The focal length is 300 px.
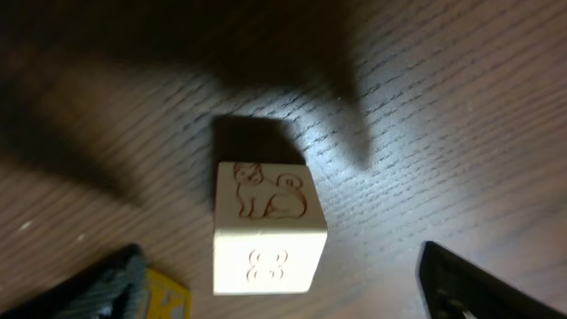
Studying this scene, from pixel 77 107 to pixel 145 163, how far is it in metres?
0.025

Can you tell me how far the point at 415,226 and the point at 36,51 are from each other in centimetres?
14.5

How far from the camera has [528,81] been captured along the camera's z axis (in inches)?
3.79

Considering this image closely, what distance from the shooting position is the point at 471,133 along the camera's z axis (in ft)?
0.347

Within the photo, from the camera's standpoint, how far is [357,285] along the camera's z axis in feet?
0.507

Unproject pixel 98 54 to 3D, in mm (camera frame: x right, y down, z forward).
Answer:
(-48, -27, 76)

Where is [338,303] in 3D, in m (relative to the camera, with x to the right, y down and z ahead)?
(0.030, 0.078, 0.164)

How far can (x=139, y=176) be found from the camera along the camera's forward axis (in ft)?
0.326

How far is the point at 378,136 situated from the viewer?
10.2 centimetres

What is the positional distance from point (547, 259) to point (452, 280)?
0.130 m

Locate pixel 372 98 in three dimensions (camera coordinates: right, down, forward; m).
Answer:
(0.027, -0.019, 0.093)

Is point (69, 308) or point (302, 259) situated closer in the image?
point (69, 308)

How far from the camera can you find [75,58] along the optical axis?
7.6 centimetres

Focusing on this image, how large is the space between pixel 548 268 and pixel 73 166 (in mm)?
232

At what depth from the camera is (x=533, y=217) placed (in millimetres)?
138

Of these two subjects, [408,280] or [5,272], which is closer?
[5,272]

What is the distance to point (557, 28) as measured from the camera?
0.087 metres

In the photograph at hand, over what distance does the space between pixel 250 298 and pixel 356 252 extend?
0.190 ft

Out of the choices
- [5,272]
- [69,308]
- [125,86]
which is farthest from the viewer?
[5,272]

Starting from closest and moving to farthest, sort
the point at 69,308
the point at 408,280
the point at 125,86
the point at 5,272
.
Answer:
the point at 69,308 → the point at 125,86 → the point at 5,272 → the point at 408,280

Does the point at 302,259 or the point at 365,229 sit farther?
the point at 365,229

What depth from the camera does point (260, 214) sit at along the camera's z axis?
83 mm
